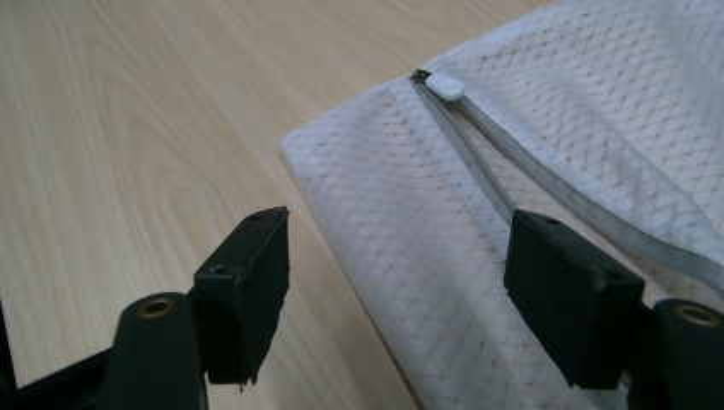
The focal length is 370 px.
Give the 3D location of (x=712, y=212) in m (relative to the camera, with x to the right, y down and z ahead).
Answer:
(0.128, 0.003, 0.134)

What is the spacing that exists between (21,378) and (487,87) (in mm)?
210

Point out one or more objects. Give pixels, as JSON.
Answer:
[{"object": "white mesh bag", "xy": [410, 248]}]

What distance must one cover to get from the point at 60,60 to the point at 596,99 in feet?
0.92

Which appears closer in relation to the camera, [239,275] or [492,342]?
[239,275]

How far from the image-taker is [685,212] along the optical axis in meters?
0.12

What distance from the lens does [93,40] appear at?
0.22 meters

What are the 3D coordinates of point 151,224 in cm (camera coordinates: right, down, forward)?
(-8.4, 0.8, 14.8)

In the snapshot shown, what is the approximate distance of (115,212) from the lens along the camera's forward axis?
0.499 feet

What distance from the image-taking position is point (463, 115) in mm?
168

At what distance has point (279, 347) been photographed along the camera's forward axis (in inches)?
4.74

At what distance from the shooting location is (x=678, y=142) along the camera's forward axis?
149mm

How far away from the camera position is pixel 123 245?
144 mm

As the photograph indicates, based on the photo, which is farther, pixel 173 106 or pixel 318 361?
pixel 173 106

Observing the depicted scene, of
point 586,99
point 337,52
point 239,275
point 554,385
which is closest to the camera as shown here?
point 239,275

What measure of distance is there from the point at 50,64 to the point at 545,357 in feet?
0.92

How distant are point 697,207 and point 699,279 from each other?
0.02 metres

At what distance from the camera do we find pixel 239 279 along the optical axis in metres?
0.06
